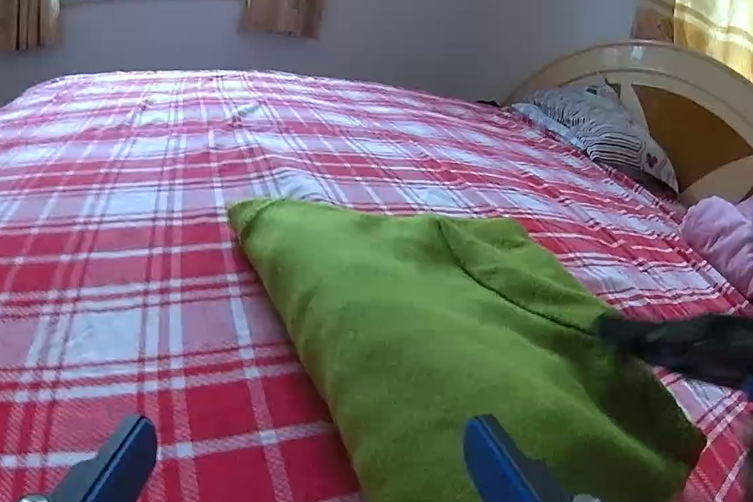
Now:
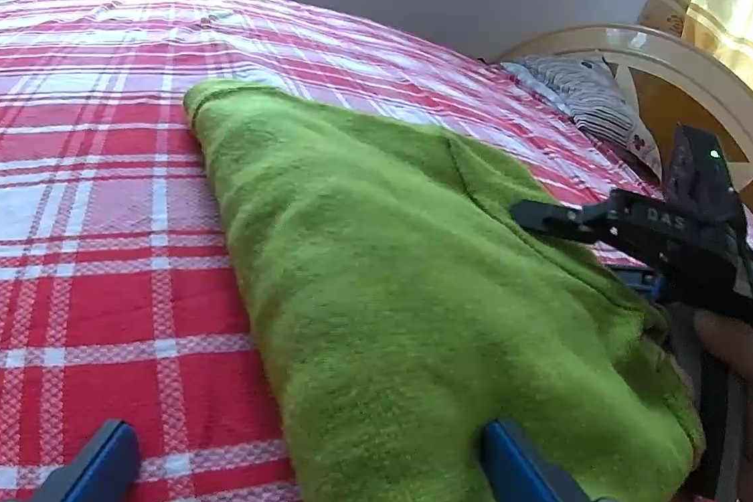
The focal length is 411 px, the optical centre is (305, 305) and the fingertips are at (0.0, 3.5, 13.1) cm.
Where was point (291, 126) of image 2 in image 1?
[324, 239]
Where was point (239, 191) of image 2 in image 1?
[295, 306]
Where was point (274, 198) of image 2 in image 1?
[322, 310]
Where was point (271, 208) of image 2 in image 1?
[322, 319]
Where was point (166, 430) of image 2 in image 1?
[276, 493]
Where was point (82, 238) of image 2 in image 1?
[185, 356]
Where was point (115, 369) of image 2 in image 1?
[233, 455]
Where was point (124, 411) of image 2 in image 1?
[243, 483]
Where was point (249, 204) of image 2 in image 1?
[305, 317]
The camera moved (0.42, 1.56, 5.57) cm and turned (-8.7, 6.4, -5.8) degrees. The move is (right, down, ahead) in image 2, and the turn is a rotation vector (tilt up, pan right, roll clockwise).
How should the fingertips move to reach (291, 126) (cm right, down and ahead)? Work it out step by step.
Same point in image 1: (324, 239)
Lens distortion: too large to triangulate
Estimated depth ≈ 18.2 cm
Right of the camera ≈ -0.6 cm
Down from the camera ≈ -8.5 cm
Offset = (right, down, depth) − fingertips = (-0.6, -8.5, 18.2) − (0.0, 3.5, 13.1) = (-0.6, -12.0, 5.1) cm
Between the fingers? no
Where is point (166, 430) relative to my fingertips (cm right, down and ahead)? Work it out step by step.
Same point in image 1: (276, 493)
Lens distortion: too large to triangulate
Estimated depth ≈ 11.6 cm
Right of the camera ≈ -4.2 cm
Down from the camera ≈ 3.8 cm
Offset = (right, down, depth) − fingertips = (-4.2, 3.8, 11.6) − (0.0, 3.5, 13.1) = (-4.2, 0.3, -1.5) cm
Between the fingers? maybe
